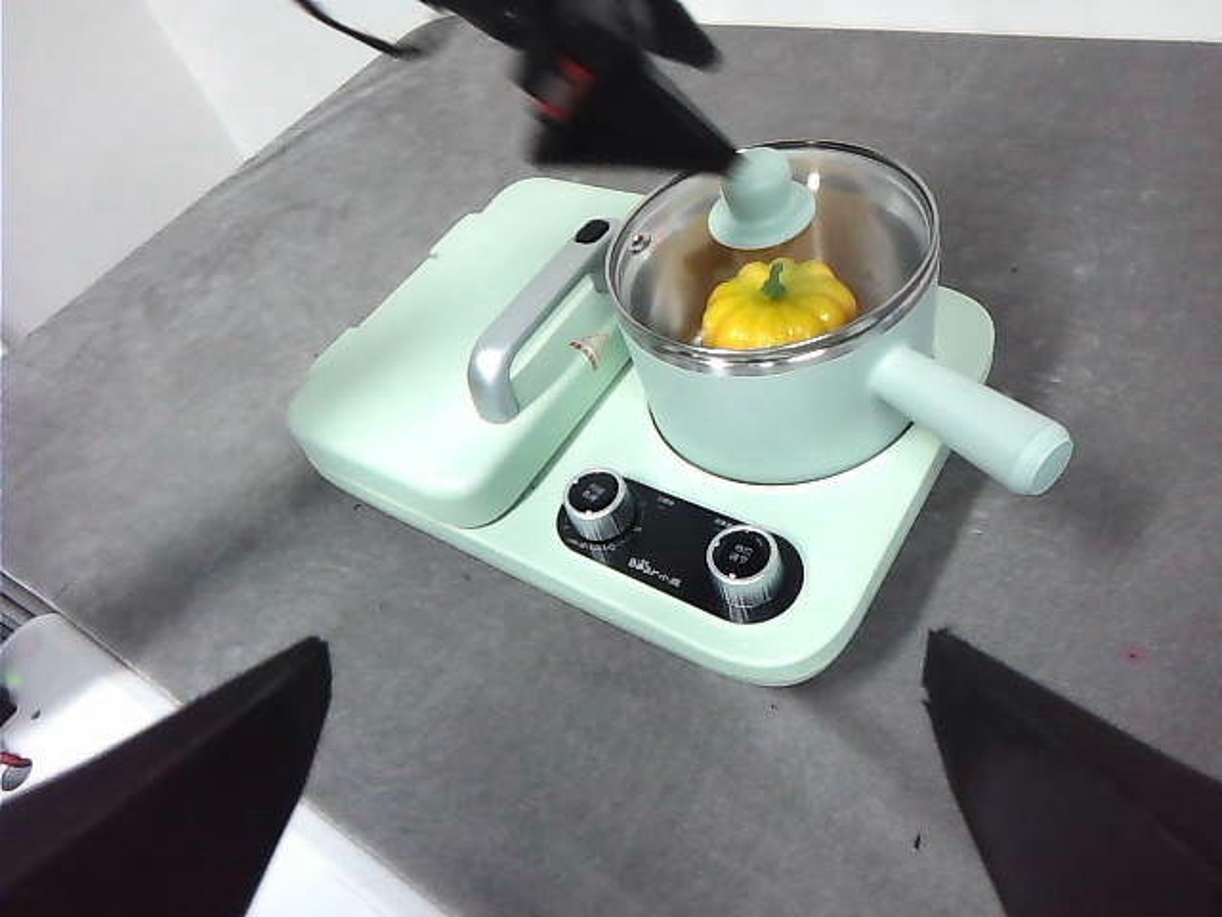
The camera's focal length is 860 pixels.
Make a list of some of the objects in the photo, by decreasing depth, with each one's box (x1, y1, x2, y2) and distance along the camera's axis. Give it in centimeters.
1. mint green electric cooker: [288, 143, 1071, 686], 46.4 cm
2. yellow toy pumpkin: [701, 258, 857, 350], 43.7 cm
3. glass pot lid: [607, 141, 939, 374], 41.9 cm
4. mint green saucepan: [607, 141, 1073, 495], 38.4 cm

